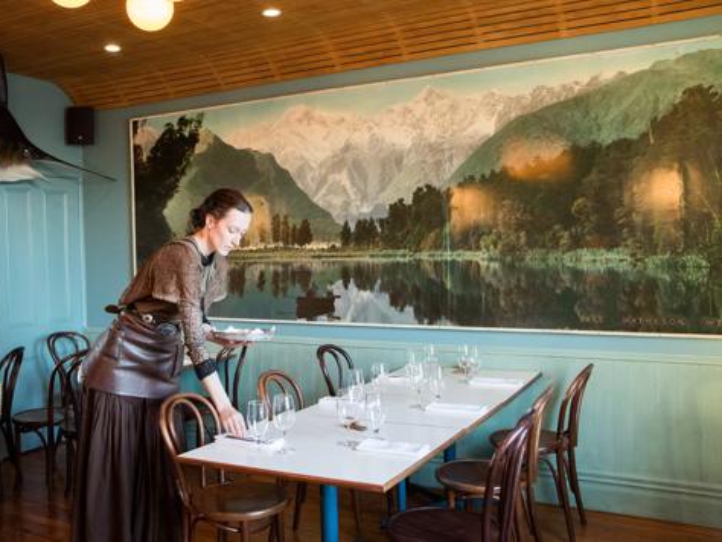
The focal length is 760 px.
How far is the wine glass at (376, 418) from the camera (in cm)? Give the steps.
Endpoints: (375, 401), (376, 436)
True size ≈ 14.4 cm
Size in the image = √((376 − 375)² + (436 − 401)²) = 35 px
Depth = focal length × true size / size in the image = 760 × 14.4 / 35 = 312.7 cm
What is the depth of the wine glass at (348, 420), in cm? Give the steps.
Endpoints: (350, 386), (354, 448)
True size ≈ 26.4 cm
Size in the image = √((354 − 350)² + (448 − 386)²) = 62 px
Depth = focal length × true size / size in the image = 760 × 26.4 / 62 = 323.6 cm
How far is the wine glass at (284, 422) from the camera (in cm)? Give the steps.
Endpoints: (283, 392), (283, 452)
True size ≈ 23.8 cm
Size in the image = 452 − 392 = 60 px
Depth = focal length × true size / size in the image = 760 × 23.8 / 60 = 301.5 cm
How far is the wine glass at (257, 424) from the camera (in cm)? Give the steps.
Endpoints: (257, 399), (257, 443)
True size ≈ 17.6 cm
Size in the image = 443 − 399 = 44 px
Depth = focal length × true size / size in the image = 760 × 17.6 / 44 = 304.0 cm
